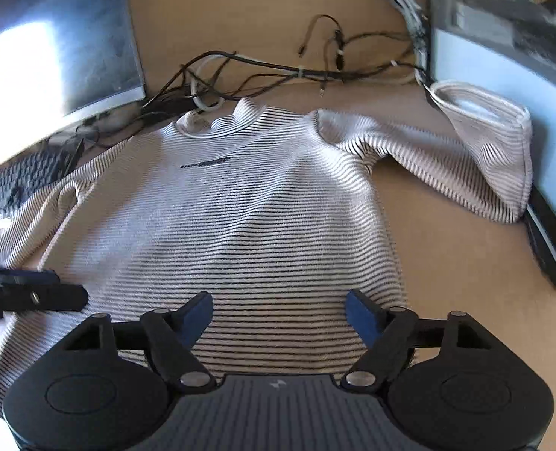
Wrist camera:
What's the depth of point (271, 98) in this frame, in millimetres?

Around 406 mm.

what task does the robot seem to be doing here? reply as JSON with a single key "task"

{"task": "handling a striped garment laid on a desk, possibly to fold or flatten it"}

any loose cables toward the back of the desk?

Yes, there's a tangle of mostly black cables at the back.

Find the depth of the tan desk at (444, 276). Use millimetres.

Around 169 mm.

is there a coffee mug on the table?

No, no mug in view.

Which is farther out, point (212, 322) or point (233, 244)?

Point (233, 244).

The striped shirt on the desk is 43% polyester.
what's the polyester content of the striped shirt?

43%

